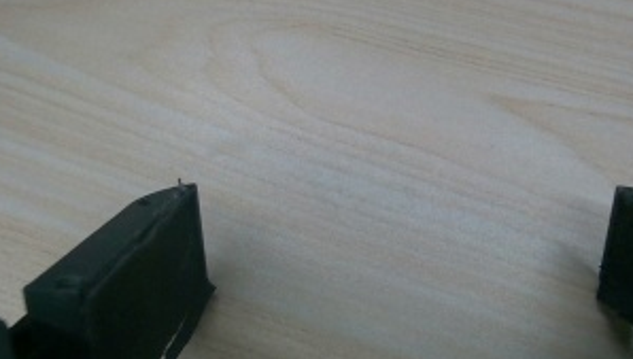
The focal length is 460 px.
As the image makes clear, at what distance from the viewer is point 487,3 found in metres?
0.134

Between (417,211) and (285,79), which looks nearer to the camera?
(417,211)

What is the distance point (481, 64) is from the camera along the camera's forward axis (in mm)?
123

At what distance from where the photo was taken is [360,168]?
112mm

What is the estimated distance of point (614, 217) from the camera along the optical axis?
79 mm

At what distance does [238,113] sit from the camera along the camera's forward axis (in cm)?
12.2

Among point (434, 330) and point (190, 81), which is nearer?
point (434, 330)

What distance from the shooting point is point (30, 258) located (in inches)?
4.27

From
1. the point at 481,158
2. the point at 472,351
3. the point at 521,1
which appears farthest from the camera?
the point at 521,1

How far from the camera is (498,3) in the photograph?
0.134 m

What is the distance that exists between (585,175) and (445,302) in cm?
4.8

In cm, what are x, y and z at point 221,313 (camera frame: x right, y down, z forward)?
(-1.9, 2.8, 9.9)

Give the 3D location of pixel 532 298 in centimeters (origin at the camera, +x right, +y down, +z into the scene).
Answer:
(4.6, 2.5, 9.3)

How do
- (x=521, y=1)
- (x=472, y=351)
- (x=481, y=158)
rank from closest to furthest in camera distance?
(x=472, y=351) → (x=481, y=158) → (x=521, y=1)

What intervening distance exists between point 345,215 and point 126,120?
0.208 ft

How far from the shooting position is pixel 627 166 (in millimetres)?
105

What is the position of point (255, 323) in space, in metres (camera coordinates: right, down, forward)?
(-0.012, 0.030, 0.097)

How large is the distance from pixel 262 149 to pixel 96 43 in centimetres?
6.3

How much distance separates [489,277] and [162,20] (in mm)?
116

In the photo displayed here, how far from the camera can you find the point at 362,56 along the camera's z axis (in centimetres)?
12.8

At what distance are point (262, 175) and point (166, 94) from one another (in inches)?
1.47

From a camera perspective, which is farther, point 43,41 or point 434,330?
point 43,41

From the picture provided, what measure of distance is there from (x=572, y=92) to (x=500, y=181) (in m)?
0.036
